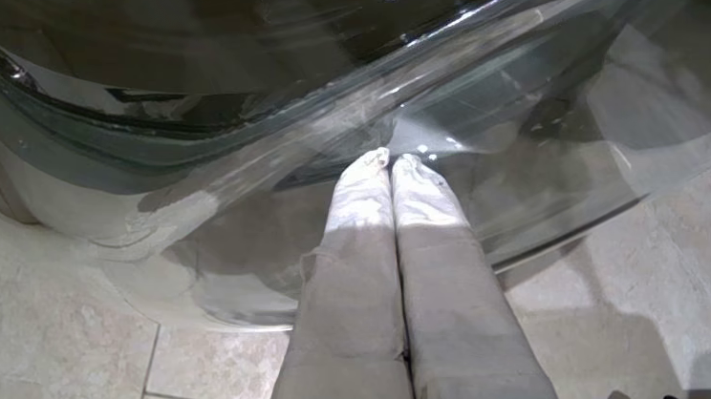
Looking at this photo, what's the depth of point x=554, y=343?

729 mm.

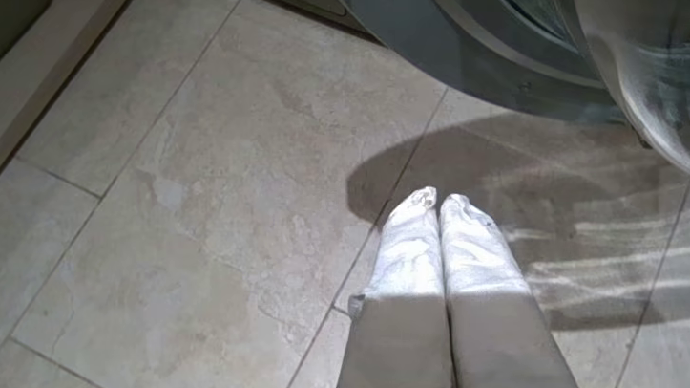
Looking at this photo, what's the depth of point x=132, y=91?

957 mm.

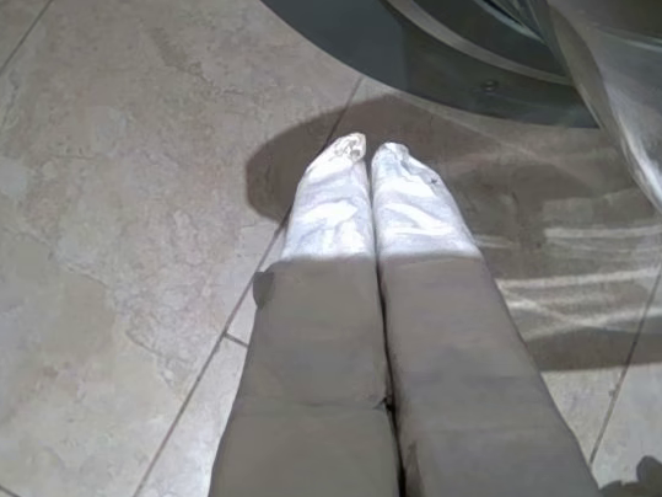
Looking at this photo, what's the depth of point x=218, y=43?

867 mm.

